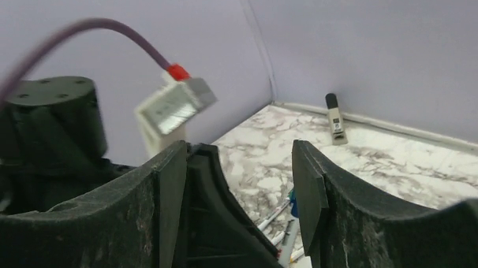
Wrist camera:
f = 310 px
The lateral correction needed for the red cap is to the left.
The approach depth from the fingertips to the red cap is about 0.099 meters.
